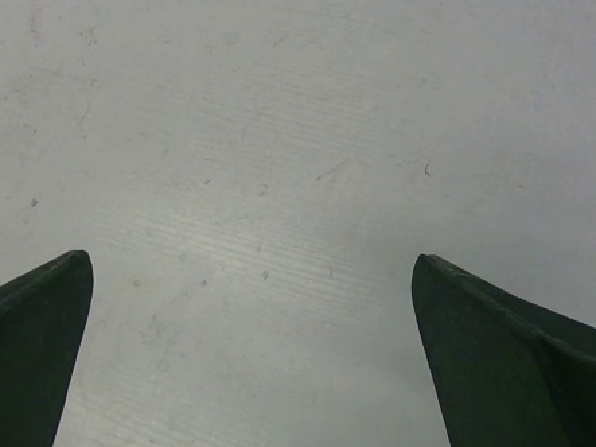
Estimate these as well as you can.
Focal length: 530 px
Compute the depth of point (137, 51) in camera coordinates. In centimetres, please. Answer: Around 36.0 cm.
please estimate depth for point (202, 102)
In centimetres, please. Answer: That's 34.7 cm.
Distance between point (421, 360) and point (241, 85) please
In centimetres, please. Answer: That's roughly 20.3 cm.
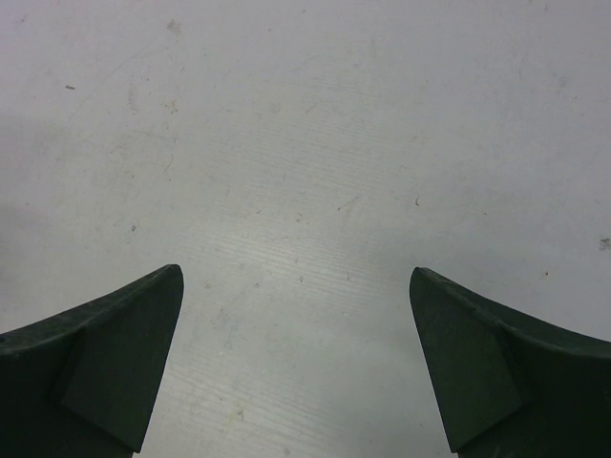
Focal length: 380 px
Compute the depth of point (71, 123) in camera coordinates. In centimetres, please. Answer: Around 38.6 cm.
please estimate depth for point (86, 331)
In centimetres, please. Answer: That's 8.2 cm.
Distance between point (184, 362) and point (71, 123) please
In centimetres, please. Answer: That's roughly 27.3 cm.
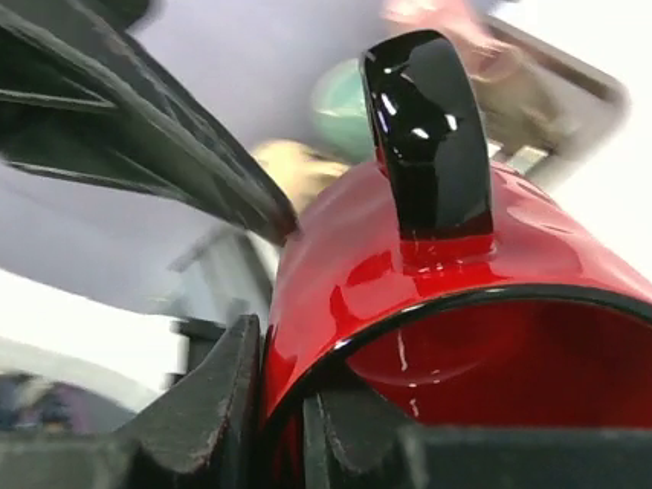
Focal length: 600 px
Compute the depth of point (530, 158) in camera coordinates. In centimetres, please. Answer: Around 54.9 cm.
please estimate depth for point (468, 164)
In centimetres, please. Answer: That's 9.0 cm.
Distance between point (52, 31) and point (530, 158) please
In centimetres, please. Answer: That's roughly 50.7 cm.
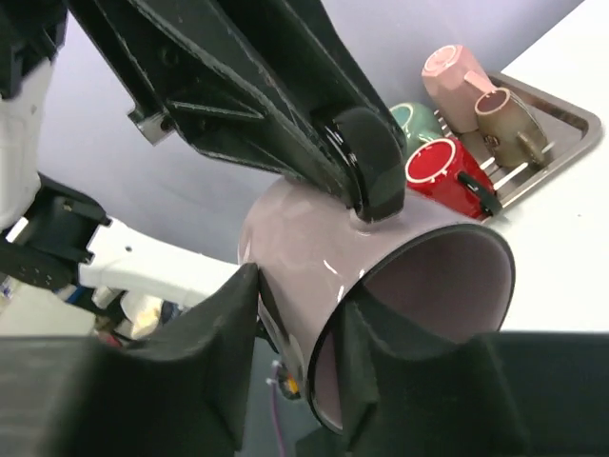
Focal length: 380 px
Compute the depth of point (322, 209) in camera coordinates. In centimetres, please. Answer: Around 12.8 cm.
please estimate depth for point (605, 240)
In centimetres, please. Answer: That's 36.1 cm.
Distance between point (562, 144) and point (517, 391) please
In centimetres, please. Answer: That's roughly 52.3 cm.
